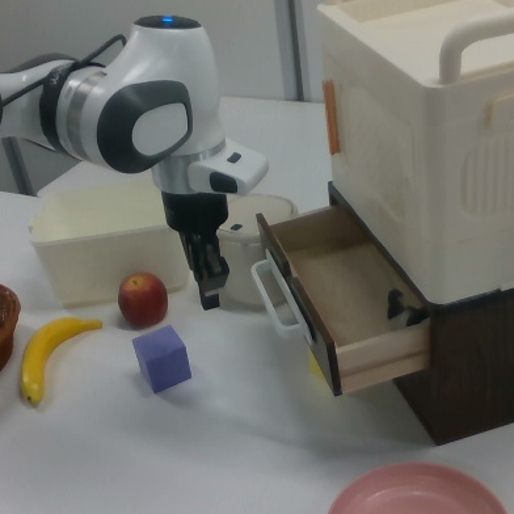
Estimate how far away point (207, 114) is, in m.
0.836
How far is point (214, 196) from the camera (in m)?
0.892
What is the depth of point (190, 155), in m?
0.845
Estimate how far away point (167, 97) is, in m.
0.769
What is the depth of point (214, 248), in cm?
92.1
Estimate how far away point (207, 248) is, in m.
0.918
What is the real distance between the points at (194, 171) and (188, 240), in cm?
12.7
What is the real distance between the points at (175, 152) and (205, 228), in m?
0.100
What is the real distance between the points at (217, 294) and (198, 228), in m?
0.114
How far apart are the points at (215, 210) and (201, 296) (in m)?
0.138
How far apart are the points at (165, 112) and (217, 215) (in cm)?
16.8
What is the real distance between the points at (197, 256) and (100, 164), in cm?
19.9
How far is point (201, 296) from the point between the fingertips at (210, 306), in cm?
2.2
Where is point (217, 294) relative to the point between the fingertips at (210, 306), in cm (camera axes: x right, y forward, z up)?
1.0, -2.3, 1.5
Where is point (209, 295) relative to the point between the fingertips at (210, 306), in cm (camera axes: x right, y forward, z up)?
0.0, -2.6, 1.4
